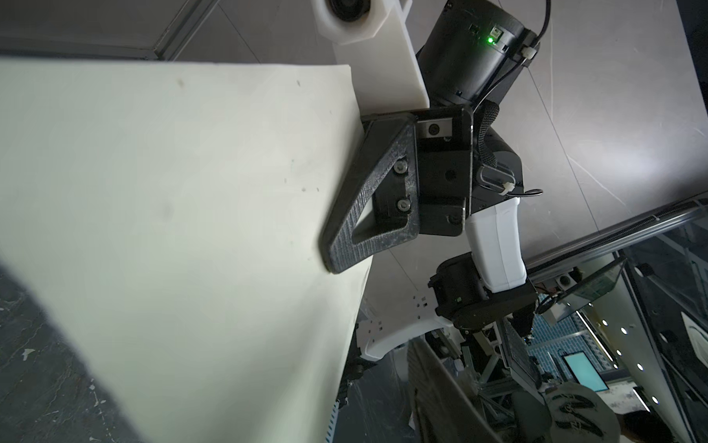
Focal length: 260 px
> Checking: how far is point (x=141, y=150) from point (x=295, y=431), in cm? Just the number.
8.2
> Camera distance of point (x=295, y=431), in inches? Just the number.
3.2
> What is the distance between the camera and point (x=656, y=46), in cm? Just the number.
52.0
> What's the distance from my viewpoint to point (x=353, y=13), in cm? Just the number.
11.4
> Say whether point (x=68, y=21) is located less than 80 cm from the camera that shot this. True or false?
true
